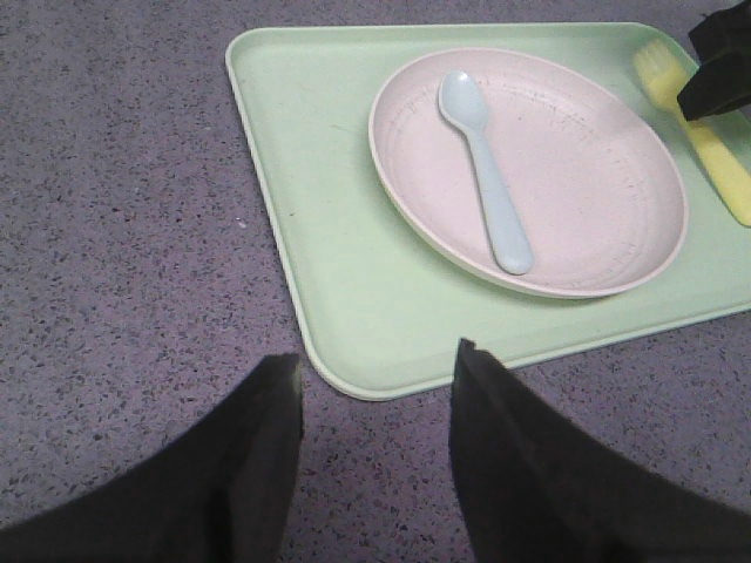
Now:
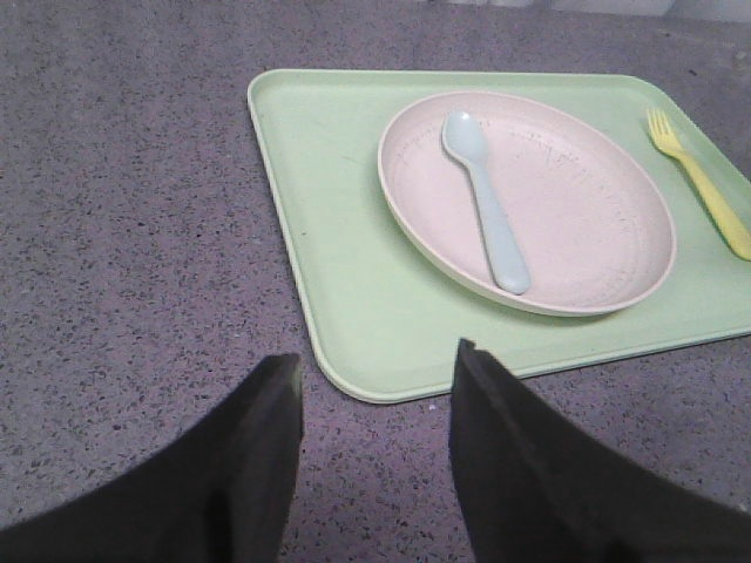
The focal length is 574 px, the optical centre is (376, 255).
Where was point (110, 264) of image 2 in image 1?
[84, 256]
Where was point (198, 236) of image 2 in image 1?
[178, 221]
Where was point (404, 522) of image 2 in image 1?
[403, 525]
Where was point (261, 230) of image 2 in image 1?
[245, 211]
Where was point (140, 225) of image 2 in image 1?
[114, 211]
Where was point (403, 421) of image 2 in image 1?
[400, 417]
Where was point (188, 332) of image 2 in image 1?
[170, 329]
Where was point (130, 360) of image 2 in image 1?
[110, 363]
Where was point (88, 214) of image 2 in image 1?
[58, 200]
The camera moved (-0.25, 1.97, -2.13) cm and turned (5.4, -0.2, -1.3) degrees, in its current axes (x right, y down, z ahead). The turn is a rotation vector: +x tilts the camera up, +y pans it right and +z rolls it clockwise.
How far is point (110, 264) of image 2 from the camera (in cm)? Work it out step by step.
Match in image 1: (84, 256)
Lens distortion: small
Corrected for the turn = (84, 256) rotated by (-5.4, 0.2, 1.3) degrees = (85, 304)
Disparity in y = 304 - 264 = 40 px
Pixels from centre = 304 - 255 = 49 px
Depth = (focal length × move down - pixels from centre × move ahead) / disparity = (574 × 1.97 - 49 × (-2.13)) / 40 = (1130.78 - (-104.37)) / 40 = 1235.15 / 40 = 30.9 cm
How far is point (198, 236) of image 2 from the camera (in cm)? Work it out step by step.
Match in image 1: (178, 221)
Lens distortion: small
Corrected for the turn = (178, 221) rotated by (-5.4, 0.2, 1.3) degrees = (181, 271)
Disparity in y = 271 - 236 = 35 px
Pixels from centre = 271 - 255 = 16 px
Depth = (focal length × move down - pixels from centre × move ahead) / disparity = (574 × 1.97 - 16 × (-2.13)) / 35 = (1130.78 - (-34.08)) / 35 = 1164.86 / 35 = 33.3 cm
